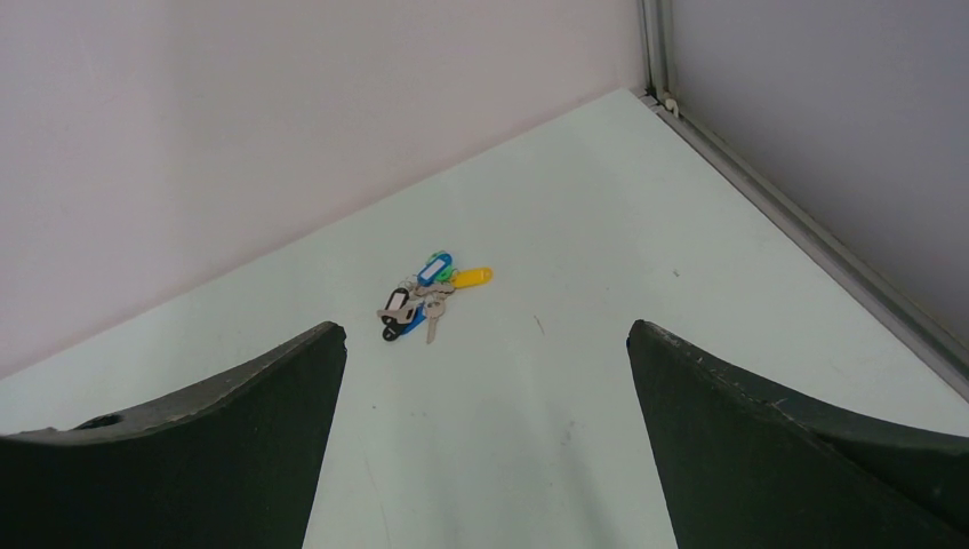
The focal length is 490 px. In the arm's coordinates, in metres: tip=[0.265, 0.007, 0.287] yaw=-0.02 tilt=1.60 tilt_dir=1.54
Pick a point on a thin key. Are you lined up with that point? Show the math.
Thin key: at (435, 305)
Going straight down, the gripper lands at: (628, 544)
Offset right in the picture: about -0.164 m
Offset up in the picture: about 0.247 m
Picture right, in the arm's axes = (cos(yaw), sin(yaw)) = (cos(-0.02), sin(-0.02)) = (1.000, -0.020)
Picture up, in the arm's axes = (-sin(yaw), cos(yaw)) = (0.020, 1.000)
Move = offset right * picture right + offset up * picture up = -0.164 * (1.000, -0.020) + 0.247 * (0.020, 1.000) = (-0.159, 0.250) m
Target = tip + move = (0.265, 0.007) + (-0.159, 0.250) = (0.106, 0.257) m
Length of the move = sqrt((-0.159)^2 + 0.250^2) = 0.296 m
Lined up (within 0.02 m)? 0.296 >= 0.02, so no
